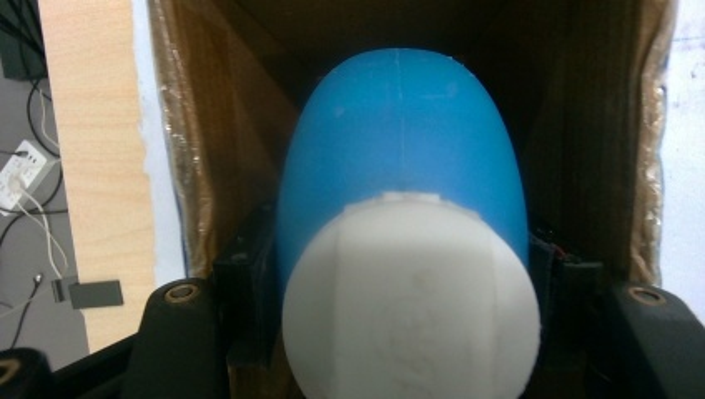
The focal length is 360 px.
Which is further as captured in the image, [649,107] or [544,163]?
[544,163]

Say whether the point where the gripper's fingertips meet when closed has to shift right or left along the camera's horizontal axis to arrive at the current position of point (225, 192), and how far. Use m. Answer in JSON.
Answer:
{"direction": "left", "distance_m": 0.038}

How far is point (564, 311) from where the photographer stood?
0.230ft

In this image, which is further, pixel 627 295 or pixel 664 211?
pixel 664 211

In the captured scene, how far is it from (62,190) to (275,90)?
1152 millimetres

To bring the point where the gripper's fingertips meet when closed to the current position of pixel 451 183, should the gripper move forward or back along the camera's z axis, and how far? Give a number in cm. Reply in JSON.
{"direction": "back", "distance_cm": 4.4}

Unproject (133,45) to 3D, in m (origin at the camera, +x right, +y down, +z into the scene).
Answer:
(-0.159, -0.112, 0.259)

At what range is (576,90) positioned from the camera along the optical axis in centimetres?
9.1

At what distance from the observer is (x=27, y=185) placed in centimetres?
99.9

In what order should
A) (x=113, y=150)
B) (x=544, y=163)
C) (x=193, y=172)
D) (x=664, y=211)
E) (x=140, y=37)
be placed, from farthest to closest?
(x=113, y=150), (x=140, y=37), (x=664, y=211), (x=544, y=163), (x=193, y=172)

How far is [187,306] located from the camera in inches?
2.43

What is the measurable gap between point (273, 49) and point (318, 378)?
10.8 cm

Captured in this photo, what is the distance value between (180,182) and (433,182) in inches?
2.17

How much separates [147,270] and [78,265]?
6.0 cm

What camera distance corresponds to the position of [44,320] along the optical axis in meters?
1.046

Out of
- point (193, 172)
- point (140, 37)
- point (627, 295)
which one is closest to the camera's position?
point (627, 295)

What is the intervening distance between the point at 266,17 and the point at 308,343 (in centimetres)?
10.5

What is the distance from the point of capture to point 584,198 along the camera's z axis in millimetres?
87

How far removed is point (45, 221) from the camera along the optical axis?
3.304 ft

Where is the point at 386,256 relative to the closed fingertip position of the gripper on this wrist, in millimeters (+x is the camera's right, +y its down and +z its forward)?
(-4, 2, -52)

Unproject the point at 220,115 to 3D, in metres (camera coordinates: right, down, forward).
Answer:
(-0.035, -0.022, 0.094)

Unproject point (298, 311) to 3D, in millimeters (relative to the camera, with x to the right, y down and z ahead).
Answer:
(-10, 20, 64)

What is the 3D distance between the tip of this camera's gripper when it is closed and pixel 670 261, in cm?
22.4

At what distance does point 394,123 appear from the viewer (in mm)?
74

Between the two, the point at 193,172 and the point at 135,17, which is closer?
the point at 193,172

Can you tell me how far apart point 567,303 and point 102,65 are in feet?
1.068

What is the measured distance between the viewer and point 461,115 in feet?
0.249
